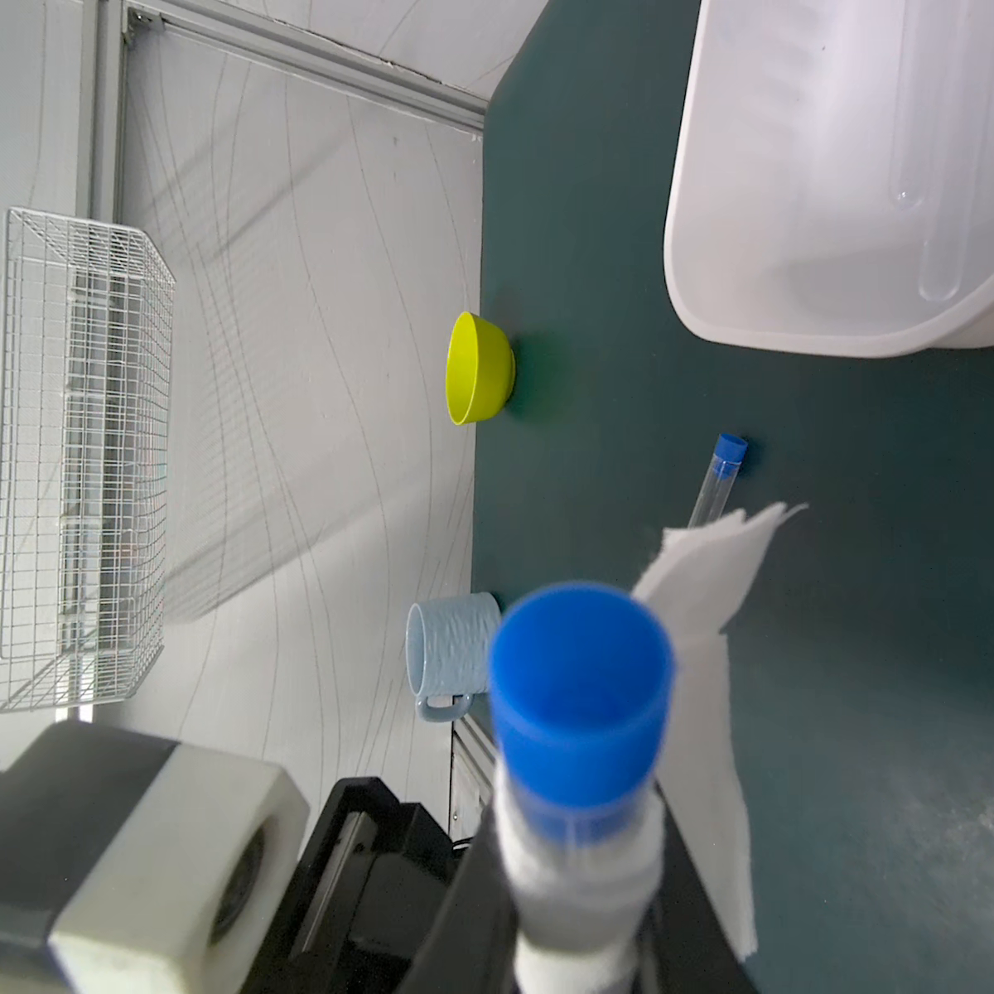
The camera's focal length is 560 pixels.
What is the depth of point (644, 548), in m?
0.377
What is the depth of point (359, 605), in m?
0.673
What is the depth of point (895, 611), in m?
0.226
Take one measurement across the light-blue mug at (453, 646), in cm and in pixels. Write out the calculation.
Real span ≈ 14.0 cm
Endpoints: (453, 596), (453, 721)
Apparent span = 721 − 596 = 125 px
